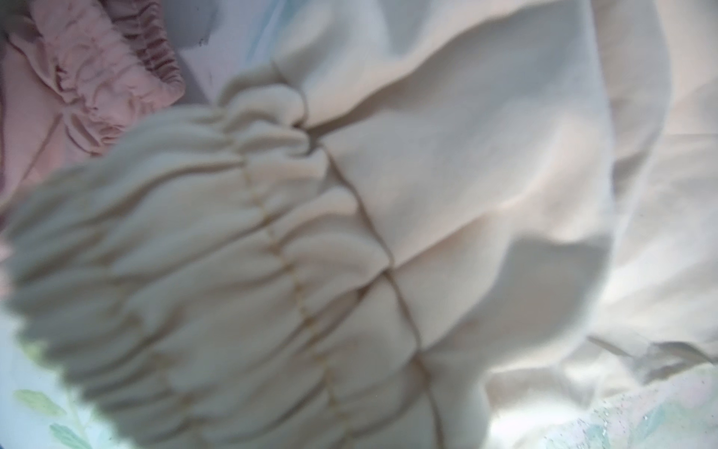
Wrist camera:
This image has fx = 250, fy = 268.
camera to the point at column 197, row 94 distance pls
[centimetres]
It's roughly 14.7 cm from the lens.
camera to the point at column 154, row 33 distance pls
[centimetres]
It's roughly 10.7 cm from the lens.
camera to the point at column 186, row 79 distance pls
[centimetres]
It's roughly 14.4 cm from the lens.
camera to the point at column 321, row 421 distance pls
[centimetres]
It's roughly 10.0 cm from the lens.
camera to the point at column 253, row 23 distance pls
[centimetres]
It's roughly 13.7 cm from the lens.
